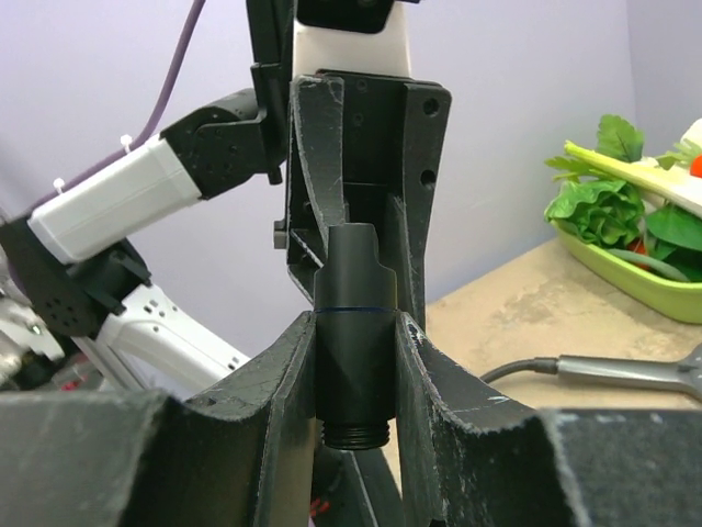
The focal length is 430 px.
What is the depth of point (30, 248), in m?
0.37
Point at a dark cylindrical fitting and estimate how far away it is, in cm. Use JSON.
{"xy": [354, 288], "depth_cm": 12.1}
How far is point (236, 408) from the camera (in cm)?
7.0
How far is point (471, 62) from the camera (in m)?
0.70
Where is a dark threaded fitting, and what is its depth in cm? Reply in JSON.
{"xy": [337, 436], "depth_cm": 12.1}
